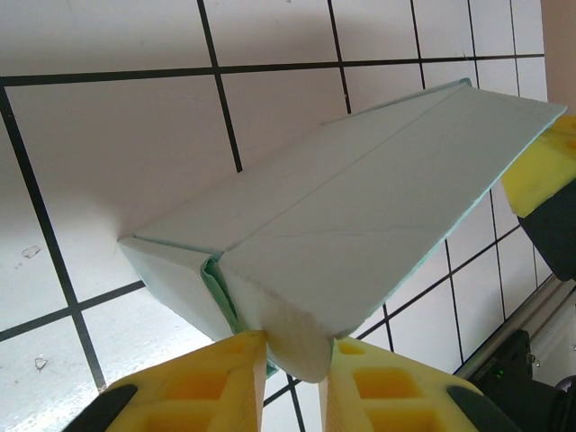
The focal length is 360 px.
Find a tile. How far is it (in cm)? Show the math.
Pixel: (135, 148)
Edges: (42, 195), (226, 133)
Span in pixels = sqrt((226 - 42)**2 + (195 - 133)**2) = 194 px
Physical span ~ 9.5 cm
Depth = focal length * physical span / span in pixels = 360 * 9.5 / 194 = 17.6 cm
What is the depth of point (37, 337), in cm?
15.2
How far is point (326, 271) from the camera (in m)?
0.083
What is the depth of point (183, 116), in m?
0.188
